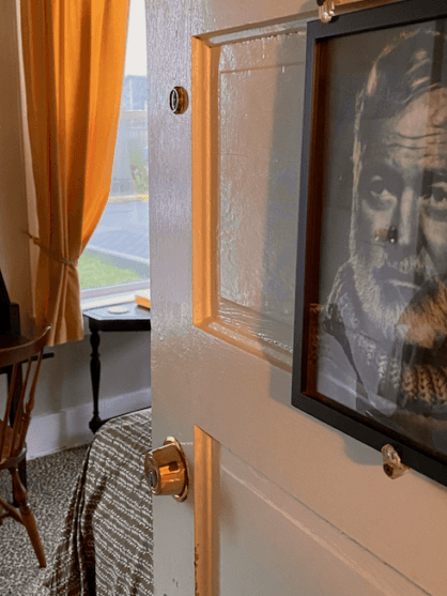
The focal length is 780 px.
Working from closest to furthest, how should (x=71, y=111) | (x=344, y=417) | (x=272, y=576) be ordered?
(x=344, y=417), (x=272, y=576), (x=71, y=111)

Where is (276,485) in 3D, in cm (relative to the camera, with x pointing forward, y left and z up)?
(69, -5, -16)

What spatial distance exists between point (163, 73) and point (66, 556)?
73.9 inches

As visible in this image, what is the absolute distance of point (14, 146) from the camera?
348cm

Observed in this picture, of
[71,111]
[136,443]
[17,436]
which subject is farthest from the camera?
[71,111]

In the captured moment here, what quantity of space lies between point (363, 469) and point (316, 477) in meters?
0.07

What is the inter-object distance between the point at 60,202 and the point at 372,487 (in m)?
3.14

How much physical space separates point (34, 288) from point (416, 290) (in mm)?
3333

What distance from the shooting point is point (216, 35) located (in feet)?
2.27

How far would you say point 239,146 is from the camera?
684 millimetres

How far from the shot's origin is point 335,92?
529 millimetres

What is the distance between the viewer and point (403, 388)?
0.50 m

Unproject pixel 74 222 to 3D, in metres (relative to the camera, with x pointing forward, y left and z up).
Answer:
(3.62, 0.70, 0.36)

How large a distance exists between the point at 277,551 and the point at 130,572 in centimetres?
140

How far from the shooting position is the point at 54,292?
3630 millimetres

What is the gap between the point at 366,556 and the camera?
58 cm

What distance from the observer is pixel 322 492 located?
615 mm

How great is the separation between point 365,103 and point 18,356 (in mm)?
2202

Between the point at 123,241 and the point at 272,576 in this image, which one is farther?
the point at 123,241

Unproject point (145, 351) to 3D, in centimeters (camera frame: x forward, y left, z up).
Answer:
(410, 41, -28)

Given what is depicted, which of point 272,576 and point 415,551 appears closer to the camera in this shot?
point 415,551

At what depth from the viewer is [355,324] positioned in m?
0.54

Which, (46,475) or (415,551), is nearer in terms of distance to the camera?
(415,551)
